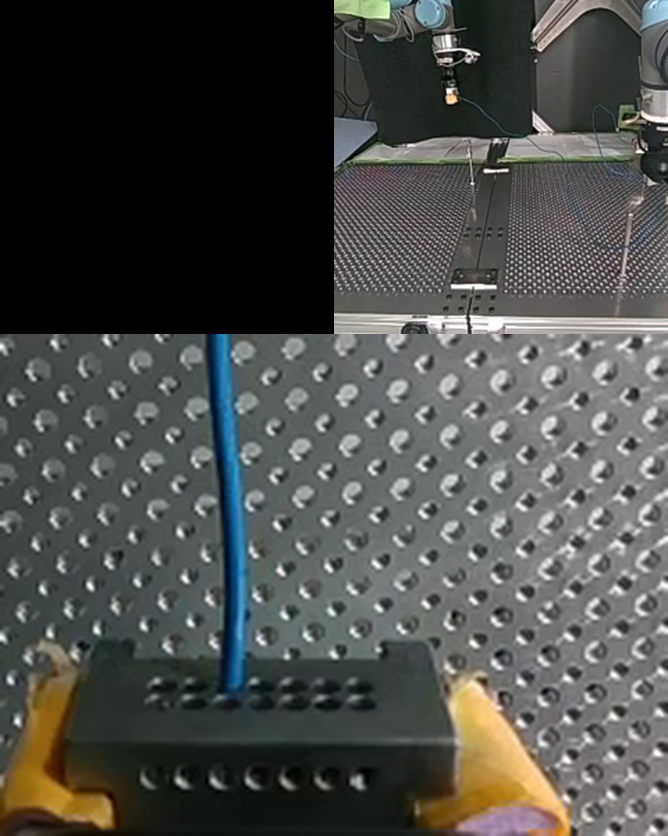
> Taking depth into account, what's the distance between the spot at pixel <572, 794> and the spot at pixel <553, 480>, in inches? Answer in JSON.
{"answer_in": 6.0}
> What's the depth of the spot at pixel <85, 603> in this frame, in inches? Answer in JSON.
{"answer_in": 17.6}
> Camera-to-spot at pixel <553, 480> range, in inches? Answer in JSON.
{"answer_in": 17.8}
